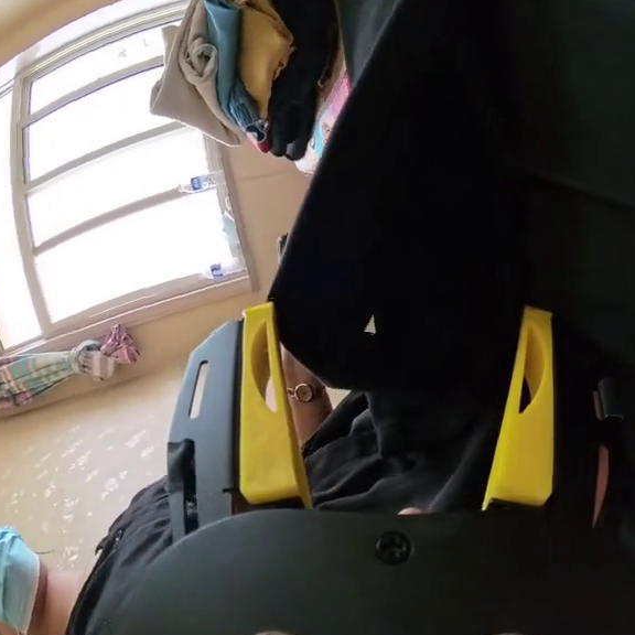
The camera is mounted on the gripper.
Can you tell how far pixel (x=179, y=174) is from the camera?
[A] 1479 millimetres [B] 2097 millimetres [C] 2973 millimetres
A
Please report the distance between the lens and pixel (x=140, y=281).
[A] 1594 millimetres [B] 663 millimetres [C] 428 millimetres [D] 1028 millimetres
A
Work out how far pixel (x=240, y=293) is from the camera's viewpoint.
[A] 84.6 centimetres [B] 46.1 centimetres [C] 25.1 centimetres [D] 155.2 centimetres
D
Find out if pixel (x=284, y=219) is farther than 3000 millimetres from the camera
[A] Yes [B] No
B
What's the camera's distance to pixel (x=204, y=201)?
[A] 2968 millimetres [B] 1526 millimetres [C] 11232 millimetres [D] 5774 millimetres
B
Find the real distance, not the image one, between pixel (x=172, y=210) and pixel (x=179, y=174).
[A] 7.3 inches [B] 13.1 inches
A
